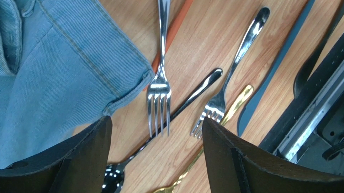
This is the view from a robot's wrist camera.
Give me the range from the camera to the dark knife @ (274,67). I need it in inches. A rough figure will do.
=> 11
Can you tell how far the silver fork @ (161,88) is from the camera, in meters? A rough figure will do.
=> 0.25
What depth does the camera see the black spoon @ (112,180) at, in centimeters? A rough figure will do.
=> 24
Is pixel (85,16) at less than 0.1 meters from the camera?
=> No.
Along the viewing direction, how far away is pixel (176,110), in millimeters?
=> 265
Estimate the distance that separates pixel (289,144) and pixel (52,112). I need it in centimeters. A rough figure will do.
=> 28
